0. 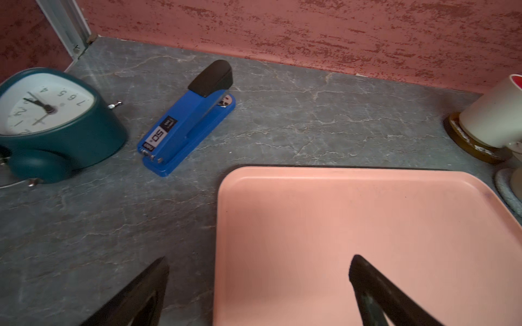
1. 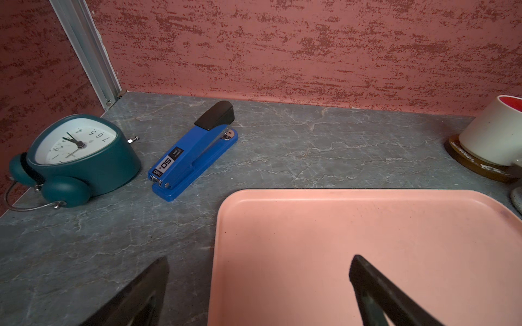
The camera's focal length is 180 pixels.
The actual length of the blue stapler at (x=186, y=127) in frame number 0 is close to 14.7 cm.
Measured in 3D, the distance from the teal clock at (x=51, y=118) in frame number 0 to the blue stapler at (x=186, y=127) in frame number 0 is 11.1 cm.
